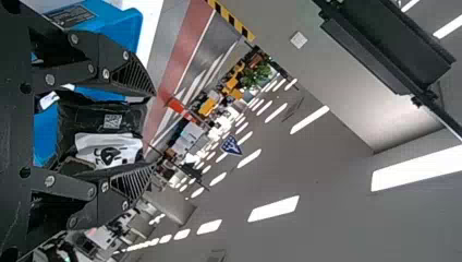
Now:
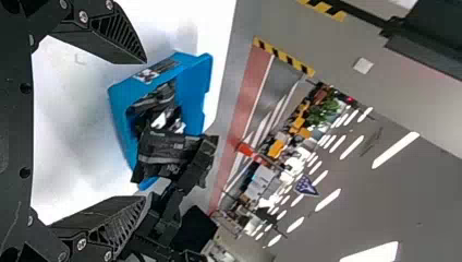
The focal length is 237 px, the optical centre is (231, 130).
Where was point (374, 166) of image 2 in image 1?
[292, 132]
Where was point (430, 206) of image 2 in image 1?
[327, 169]
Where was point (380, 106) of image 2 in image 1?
[306, 80]
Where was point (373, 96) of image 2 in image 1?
[301, 71]
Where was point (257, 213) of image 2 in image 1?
[183, 168]
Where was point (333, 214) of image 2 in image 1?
[252, 171]
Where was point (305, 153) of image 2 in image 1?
[234, 113]
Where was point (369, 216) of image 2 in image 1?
[281, 175]
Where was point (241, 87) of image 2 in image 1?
[177, 39]
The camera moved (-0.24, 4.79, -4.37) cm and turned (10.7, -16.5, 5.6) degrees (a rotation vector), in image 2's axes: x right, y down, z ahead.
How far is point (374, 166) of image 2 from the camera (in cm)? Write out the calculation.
Match in image 1: (292, 132)
Lens distortion: small
With the camera's turn undone = (292, 132) rotated by (-10.7, 16.5, -5.6) degrees = (377, 170)
Disparity in y = 170 - 166 = 4 px, too small to triangulate
Estimated depth ≈ 451.3 cm
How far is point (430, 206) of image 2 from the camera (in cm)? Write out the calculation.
Match in image 1: (327, 169)
Lens distortion: small
With the camera's turn undone = (327, 169) rotated by (-10.7, 16.5, -5.6) degrees = (435, 213)
Disparity in y = 213 - 206 = 7 px, too small to triangulate
Estimated depth ≈ 264.2 cm
